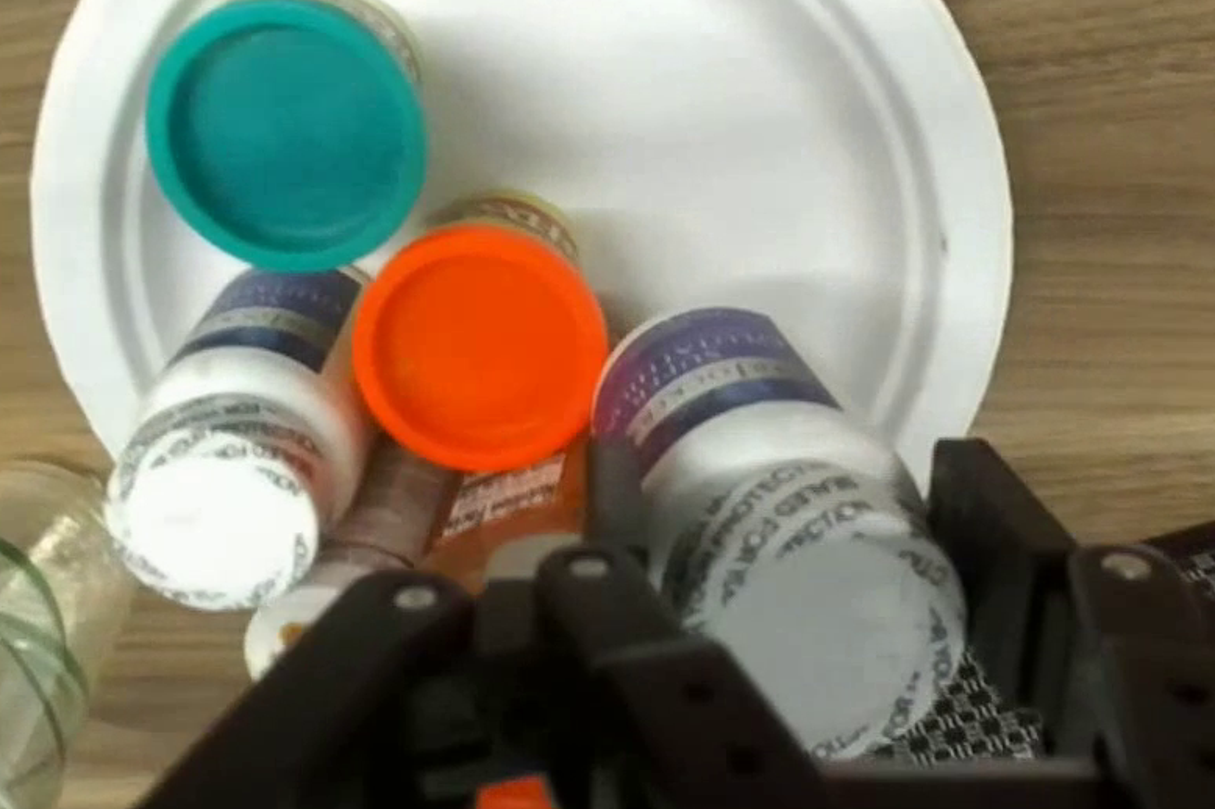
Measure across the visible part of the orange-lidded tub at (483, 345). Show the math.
Physical size: about 5.2 cm
Edge pixels: (442, 467), (512, 229)
Apparent size = sqrt((512 - 442)^2 + (467 - 229)^2) = 248 px
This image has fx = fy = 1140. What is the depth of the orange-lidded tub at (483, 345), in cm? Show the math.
Depth = focal length * physical size / apparent size = 1140 * 5.2 / 248 = 23.9 cm
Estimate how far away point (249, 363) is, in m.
0.220
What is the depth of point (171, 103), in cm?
20.6
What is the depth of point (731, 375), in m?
0.186
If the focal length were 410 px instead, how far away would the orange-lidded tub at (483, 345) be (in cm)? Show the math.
Depth = focal length * physical size / apparent size = 410 * 5.2 / 248 = 8.6 cm
